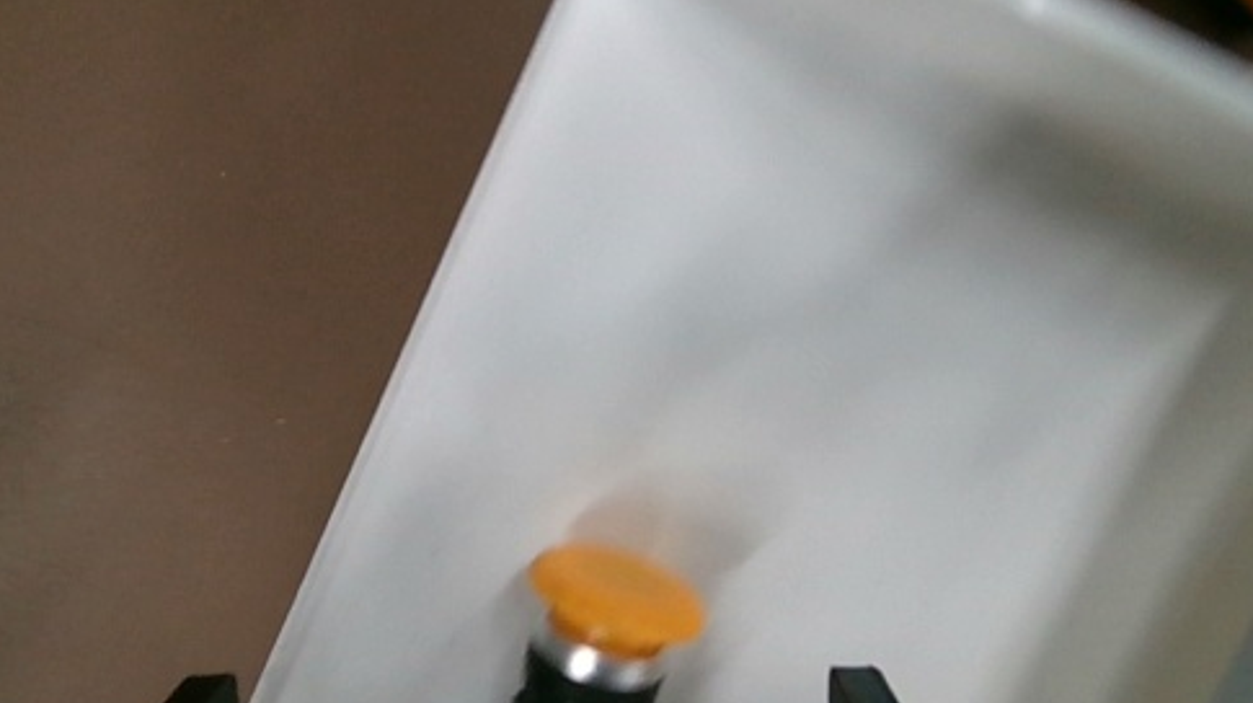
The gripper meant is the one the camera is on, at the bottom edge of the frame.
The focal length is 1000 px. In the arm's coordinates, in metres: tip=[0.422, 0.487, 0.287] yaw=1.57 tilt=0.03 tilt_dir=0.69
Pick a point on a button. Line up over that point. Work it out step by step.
Button: at (618, 600)
Going straight down, the gripper lands at: (548, 523)
Offset right in the image: about 0.016 m
Offset up in the image: about -0.015 m
Image right, in the arm's axes = (cos(yaw), sin(yaw)) = (cos(1.57), sin(1.57)) = (0.001, 1.000)
Image up, in the arm's axes = (-sin(yaw), cos(yaw)) = (-1.000, 0.001)
Move = offset right * image right + offset up * image up = 0.016 * (0.001, 1.000) + (-0.015) * (-1.000, 0.001) = (0.015, 0.016) m
New position = tip + move = (0.422, 0.487) + (0.015, 0.016) = (0.437, 0.503) m
Length of the move = sqrt(0.015^2 + 0.016^2) = 0.022 m
Lined up before moving (within 0.02 m)? 0.022 >= 0.02, so no
